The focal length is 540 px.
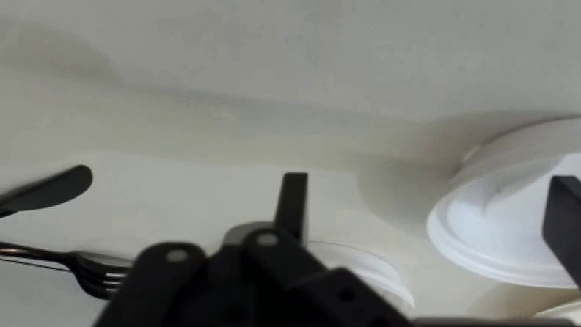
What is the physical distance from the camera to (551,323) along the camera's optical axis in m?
0.095

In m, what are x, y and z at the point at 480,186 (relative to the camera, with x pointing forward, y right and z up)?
(0.182, 0.066, -0.008)

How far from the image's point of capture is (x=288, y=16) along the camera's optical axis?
140 mm

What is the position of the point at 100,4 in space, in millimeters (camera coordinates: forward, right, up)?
(149, -51, 44)

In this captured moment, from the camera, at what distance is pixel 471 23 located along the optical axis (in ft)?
0.429

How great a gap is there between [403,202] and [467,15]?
9.6cm

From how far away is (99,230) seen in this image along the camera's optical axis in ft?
0.926

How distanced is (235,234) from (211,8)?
0.138 meters

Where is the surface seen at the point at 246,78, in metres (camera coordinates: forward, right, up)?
(0.164, -0.013, 0.026)

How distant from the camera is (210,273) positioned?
0.384ft

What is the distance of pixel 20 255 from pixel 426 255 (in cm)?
22.8

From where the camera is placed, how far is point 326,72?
0.510 ft

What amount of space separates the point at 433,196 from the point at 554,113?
0.061 metres

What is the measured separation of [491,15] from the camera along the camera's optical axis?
127mm

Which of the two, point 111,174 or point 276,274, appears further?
point 111,174

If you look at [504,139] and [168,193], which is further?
[168,193]

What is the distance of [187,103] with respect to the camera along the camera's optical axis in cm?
18.1

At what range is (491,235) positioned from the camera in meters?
0.208

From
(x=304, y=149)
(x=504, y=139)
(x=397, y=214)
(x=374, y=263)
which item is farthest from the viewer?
(x=374, y=263)

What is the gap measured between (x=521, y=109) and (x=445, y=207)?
0.049 meters

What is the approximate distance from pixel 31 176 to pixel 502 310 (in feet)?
0.790

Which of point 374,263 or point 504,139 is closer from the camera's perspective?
point 504,139

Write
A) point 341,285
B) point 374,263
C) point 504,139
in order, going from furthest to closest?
1. point 374,263
2. point 504,139
3. point 341,285
